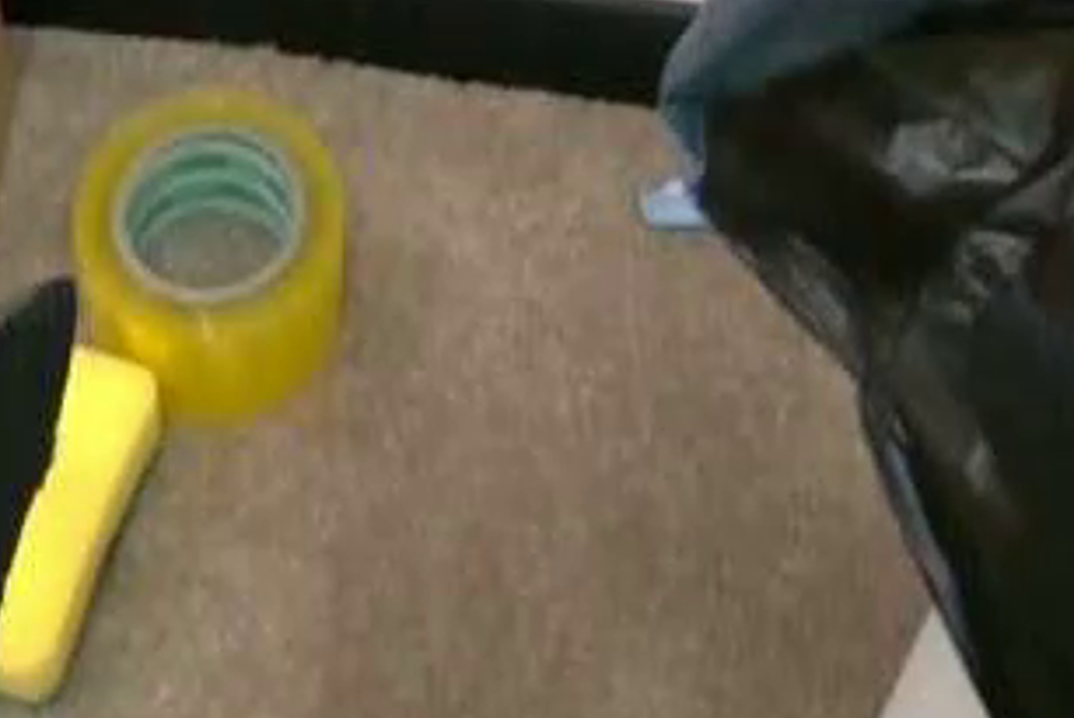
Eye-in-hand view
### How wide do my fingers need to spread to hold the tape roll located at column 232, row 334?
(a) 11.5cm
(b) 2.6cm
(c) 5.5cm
(a) 11.5cm

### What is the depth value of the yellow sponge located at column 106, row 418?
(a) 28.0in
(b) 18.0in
(b) 18.0in

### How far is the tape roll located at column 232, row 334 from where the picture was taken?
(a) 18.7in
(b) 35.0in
(a) 18.7in

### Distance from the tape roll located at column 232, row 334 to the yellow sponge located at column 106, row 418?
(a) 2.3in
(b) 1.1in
(a) 2.3in

